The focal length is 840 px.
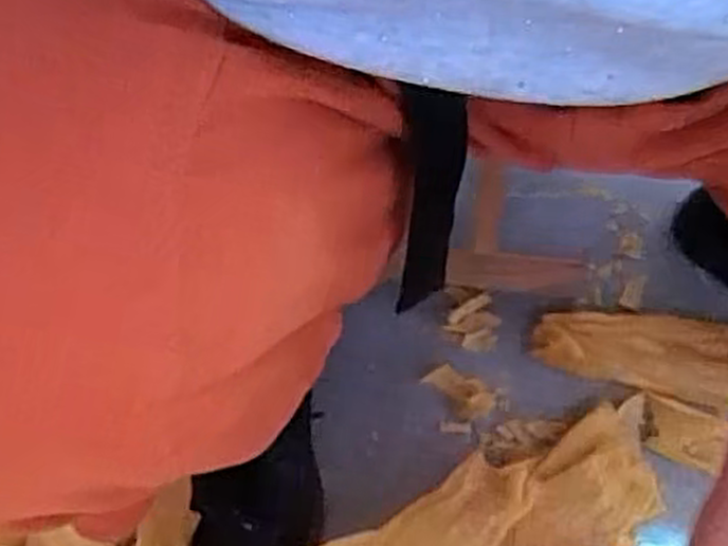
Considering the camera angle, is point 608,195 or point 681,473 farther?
point 608,195

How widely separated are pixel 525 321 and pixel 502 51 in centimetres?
43.5

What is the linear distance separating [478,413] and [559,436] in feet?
0.198

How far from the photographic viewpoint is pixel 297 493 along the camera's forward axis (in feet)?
1.954

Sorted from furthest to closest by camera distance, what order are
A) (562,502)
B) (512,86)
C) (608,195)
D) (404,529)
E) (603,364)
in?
(608,195) > (603,364) > (562,502) > (404,529) > (512,86)

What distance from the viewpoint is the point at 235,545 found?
1.842 feet

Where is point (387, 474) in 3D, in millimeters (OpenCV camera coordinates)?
(17, 148, 620)

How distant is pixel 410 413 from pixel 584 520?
0.481 feet

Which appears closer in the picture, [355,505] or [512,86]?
[512,86]

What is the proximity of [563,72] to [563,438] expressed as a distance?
40.7 cm

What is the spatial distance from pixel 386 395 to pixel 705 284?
10.65 inches

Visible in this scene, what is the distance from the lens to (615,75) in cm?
25.9

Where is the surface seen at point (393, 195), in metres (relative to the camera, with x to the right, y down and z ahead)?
(0.013, -0.034, 0.366)

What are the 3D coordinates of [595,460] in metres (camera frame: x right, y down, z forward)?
(0.161, 0.130, 0.589)

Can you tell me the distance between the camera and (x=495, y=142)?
393 millimetres

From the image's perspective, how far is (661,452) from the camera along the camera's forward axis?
61.5 centimetres

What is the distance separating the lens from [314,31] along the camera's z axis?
0.245 meters

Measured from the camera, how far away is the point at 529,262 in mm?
699

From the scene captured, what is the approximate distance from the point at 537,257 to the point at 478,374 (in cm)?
11.7

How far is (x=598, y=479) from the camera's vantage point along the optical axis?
581 mm

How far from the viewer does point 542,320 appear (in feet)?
2.163

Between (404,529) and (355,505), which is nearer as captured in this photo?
(404,529)

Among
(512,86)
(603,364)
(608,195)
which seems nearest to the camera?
(512,86)
